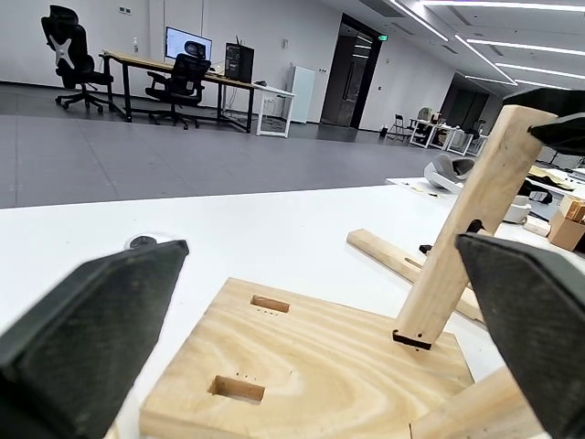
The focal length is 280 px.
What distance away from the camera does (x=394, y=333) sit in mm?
259

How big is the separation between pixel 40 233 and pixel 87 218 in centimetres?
5.3

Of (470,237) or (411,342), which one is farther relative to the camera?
(411,342)

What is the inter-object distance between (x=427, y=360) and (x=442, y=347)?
0.096 ft

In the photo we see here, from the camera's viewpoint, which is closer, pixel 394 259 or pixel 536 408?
pixel 536 408

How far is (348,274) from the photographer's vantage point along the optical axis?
39.8 cm

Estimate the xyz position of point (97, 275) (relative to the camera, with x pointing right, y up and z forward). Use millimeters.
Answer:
(-44, -9, 57)

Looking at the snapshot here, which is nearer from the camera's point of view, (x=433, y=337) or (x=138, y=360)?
(x=138, y=360)

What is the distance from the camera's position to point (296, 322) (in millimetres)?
250

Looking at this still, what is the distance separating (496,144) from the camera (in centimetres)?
21.0

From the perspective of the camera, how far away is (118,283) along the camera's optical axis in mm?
61

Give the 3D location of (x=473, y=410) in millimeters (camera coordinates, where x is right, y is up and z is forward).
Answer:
(91, -98, 154)

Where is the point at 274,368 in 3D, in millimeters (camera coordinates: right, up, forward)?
(-25, -98, 202)

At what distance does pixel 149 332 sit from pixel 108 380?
0.016 meters

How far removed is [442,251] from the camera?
233 millimetres

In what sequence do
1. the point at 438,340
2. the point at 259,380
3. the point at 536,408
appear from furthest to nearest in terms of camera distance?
the point at 438,340 → the point at 259,380 → the point at 536,408

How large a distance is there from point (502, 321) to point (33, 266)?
1.253 feet

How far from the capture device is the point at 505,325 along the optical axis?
7.1cm

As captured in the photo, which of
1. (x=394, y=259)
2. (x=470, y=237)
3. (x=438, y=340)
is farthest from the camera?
(x=394, y=259)

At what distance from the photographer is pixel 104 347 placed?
0.057 m

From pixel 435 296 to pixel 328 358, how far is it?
0.105 metres

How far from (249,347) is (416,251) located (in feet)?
1.320

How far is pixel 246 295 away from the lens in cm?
26.5
